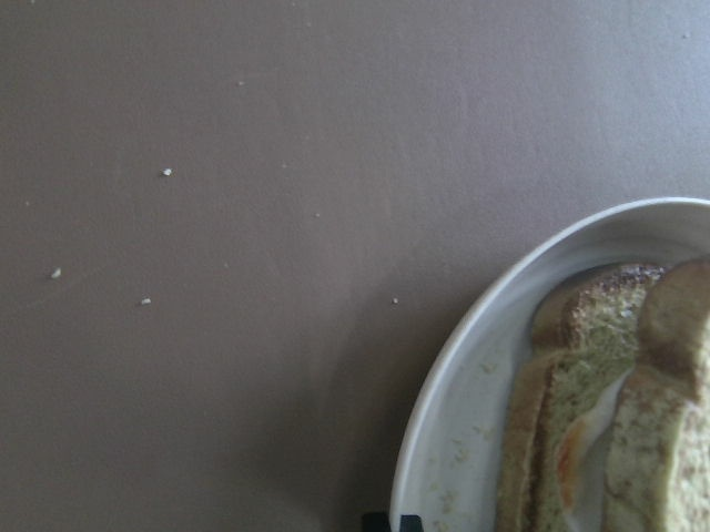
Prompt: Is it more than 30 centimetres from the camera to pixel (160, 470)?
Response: No.

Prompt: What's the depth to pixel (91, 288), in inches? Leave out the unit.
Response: 5.8

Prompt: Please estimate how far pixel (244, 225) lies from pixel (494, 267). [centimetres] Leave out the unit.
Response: 8.7

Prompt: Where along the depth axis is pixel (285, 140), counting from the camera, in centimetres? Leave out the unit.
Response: 16.3

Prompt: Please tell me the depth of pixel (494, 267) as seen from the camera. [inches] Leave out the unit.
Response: 7.2

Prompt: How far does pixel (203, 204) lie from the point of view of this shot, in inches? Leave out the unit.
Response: 6.2

